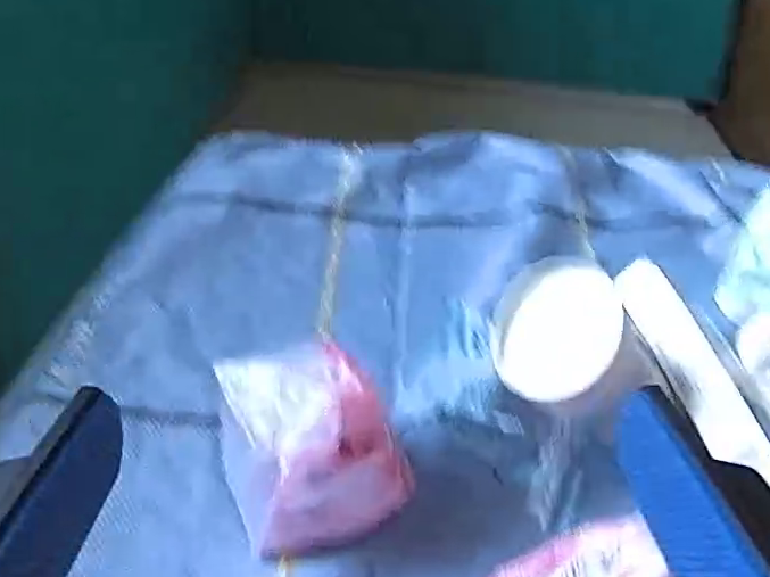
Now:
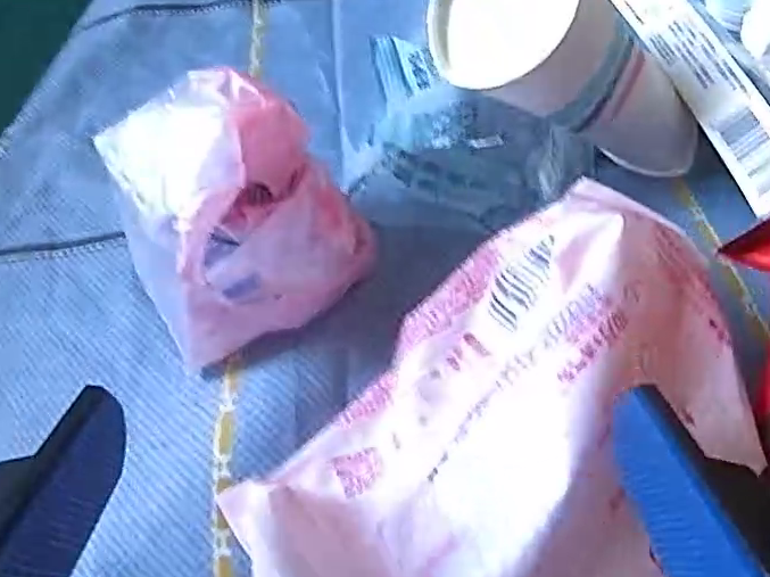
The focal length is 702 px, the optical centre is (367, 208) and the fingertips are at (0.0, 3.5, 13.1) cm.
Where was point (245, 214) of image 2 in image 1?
[331, 464]
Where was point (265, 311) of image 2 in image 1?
[322, 525]
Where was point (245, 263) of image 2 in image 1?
[321, 495]
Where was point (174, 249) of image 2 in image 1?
[275, 481]
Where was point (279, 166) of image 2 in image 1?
[363, 436]
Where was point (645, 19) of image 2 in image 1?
[657, 332]
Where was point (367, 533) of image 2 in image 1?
out of view
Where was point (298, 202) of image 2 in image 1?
[371, 459]
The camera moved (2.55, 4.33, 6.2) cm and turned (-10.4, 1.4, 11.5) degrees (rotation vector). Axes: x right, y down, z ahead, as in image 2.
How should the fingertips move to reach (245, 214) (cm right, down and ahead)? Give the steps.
In image 1: (331, 464)
Lens distortion: too large to triangulate
Estimated depth ~ 16.9 cm
Right of the camera = (x - centre x) * depth / focal length = (245 - 367) * 16.9 / 702 = -2.9 cm
Down from the camera = (y - centre y) * depth / focal length = (214 - 208) * 16.9 / 702 = 0.1 cm
From the fingertips = (right, down, depth) - fingertips = (-2.9, 0.1, 16.9) - (0.0, 3.5, 13.1) = (-2.9, -3.4, 3.8) cm
Between the fingers? no
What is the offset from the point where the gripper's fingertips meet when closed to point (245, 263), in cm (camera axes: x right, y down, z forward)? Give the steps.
In image 1: (321, 495)
Lens distortion: large, but it has little effect on this depth
Corrected for the turn = (321, 495) rotated by (10.4, -1.4, -11.5) degrees = (350, 361)
Shift in x = 350 - 245 = 105 px
Pixels from centre = 350 - 367 = -17 px
Depth = (focal length * move right - pixels from centre * move ahead) / shift = (702 * 2.55 - (-17) * 6.2) / 105 = (1790.1 - (-105.4)) / 105 = 1895.5 / 105 = 18.1 cm
Right of the camera = (x - centre x) * depth / focal length = (245 - 367) * 18.1 / 702 = -3.1 cm
Down from the camera = (y - centre y) * depth / focal length = (263 - 208) * 18.1 / 702 = 1.4 cm
From the fingertips = (right, down, depth) - fingertips = (-3.1, 1.4, 18.1) - (0.0, 3.5, 13.1) = (-3.1, -2.1, 5.0) cm
Between the fingers? no
